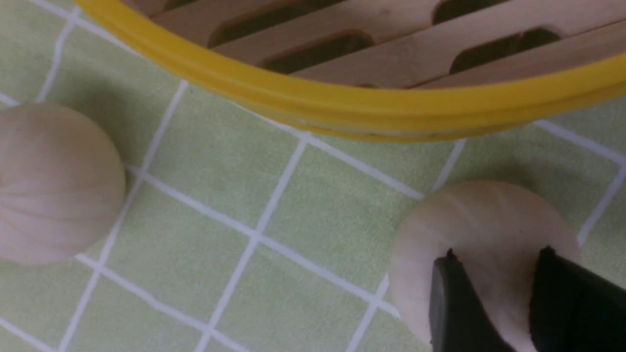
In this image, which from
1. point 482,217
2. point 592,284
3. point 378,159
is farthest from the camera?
point 378,159

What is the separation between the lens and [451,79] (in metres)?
0.12

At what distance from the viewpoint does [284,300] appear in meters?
0.16

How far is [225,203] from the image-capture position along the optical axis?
15.7cm

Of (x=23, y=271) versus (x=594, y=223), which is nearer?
(x=594, y=223)

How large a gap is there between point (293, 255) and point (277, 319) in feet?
0.08

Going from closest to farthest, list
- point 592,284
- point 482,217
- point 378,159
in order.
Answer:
1. point 592,284
2. point 482,217
3. point 378,159

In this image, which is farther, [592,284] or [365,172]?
[365,172]

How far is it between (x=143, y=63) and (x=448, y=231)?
0.12 meters

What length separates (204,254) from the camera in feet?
0.52

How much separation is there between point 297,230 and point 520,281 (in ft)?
0.23

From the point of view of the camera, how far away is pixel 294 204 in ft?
0.51

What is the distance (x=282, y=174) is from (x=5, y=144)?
8.4 centimetres

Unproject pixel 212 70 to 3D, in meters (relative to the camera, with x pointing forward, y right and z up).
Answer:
(0.095, -0.023, 0.024)

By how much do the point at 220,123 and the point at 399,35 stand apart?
0.07m

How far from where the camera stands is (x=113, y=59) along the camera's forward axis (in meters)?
0.16

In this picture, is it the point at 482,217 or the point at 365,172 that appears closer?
the point at 482,217

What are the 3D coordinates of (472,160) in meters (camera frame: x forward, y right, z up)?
(0.146, 0.049, 0.008)

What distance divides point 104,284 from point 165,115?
67 millimetres

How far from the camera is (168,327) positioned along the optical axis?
0.16 metres

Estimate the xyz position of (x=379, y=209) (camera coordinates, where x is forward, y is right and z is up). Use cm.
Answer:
(15.0, 1.9, -0.9)

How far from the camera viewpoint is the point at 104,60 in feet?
0.53

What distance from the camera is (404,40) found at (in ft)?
0.39
